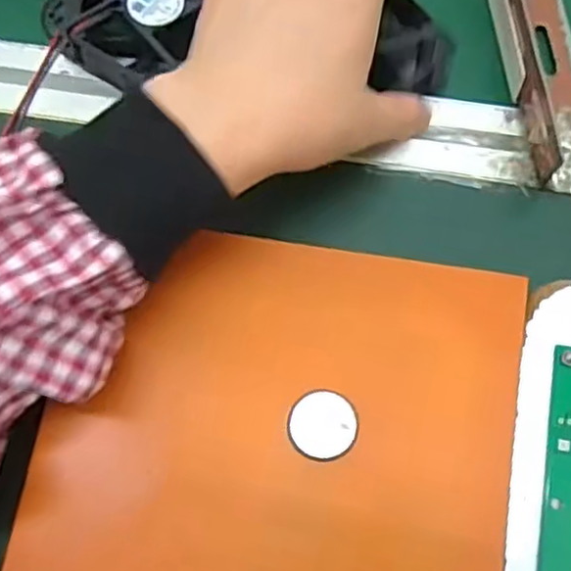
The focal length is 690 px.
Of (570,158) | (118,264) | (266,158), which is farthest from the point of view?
(570,158)

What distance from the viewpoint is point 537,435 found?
0.947 feet

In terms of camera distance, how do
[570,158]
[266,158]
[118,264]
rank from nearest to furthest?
[118,264]
[266,158]
[570,158]

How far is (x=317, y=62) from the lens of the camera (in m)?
0.28

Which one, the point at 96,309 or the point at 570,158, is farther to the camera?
the point at 570,158

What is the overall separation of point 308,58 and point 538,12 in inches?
6.58

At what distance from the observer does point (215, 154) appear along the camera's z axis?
0.858 ft

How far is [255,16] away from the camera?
28.2 centimetres

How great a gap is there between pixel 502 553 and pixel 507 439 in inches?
1.85

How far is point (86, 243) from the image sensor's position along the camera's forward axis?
244 mm

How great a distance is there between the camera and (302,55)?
0.28 m

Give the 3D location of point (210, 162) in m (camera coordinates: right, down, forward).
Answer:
(-0.028, -0.046, 0.261)

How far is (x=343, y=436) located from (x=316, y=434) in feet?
0.04

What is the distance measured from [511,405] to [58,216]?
0.20 meters

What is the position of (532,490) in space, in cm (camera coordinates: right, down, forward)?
(10.4, 8.6, 28.2)

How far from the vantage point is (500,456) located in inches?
11.34

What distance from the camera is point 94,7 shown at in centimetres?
35.7

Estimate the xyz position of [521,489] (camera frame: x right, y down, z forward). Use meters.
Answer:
(0.099, 0.086, 0.283)

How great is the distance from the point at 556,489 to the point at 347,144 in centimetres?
17.2

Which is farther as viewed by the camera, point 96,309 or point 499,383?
point 499,383

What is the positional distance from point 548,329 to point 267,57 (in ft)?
0.55

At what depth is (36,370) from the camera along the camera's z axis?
248mm

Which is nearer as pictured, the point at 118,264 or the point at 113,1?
the point at 118,264
